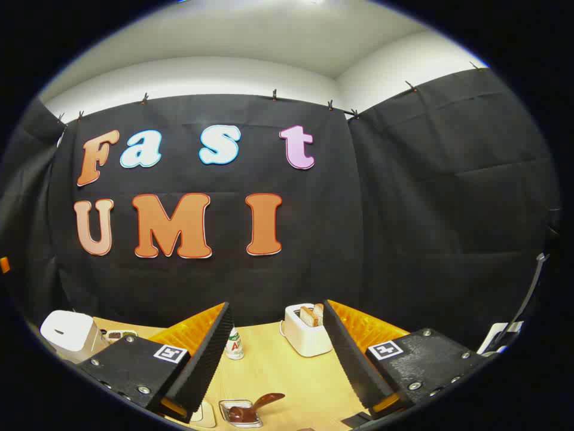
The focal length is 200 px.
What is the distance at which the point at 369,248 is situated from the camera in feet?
3.25

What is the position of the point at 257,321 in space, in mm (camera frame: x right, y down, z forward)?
(-134, 573, 786)

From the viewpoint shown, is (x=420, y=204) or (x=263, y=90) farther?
(x=263, y=90)

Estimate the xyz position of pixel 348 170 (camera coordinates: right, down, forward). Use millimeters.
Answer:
(357, -296, 1050)

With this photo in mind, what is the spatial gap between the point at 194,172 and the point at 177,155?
129mm

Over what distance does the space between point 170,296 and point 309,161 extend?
0.99 m

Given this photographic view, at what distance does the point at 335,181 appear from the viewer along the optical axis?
1.00 m

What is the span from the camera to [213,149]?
78.1 centimetres

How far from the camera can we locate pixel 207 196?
29.72 inches

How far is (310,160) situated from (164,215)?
75.9 cm

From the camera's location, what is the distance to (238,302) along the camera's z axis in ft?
2.52

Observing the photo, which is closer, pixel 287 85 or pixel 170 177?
pixel 170 177

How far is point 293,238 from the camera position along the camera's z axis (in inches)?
34.74

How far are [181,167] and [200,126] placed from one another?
25.6 centimetres

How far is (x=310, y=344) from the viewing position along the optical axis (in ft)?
1.45

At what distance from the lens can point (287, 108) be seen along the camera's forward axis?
946mm

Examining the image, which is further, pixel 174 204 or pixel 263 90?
pixel 263 90
